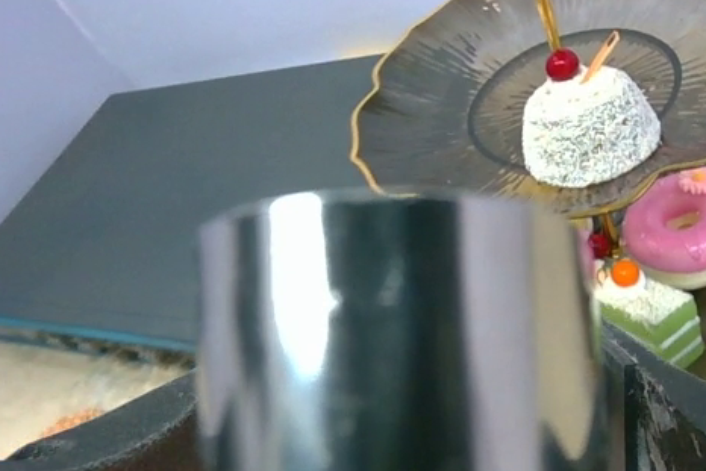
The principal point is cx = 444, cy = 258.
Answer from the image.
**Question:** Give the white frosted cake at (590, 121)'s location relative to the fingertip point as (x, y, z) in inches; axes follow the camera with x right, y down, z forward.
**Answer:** (2.2, -2.6, 3.6)

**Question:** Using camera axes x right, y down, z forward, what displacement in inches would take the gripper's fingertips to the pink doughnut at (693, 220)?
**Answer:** (5.0, -1.4, 7.3)

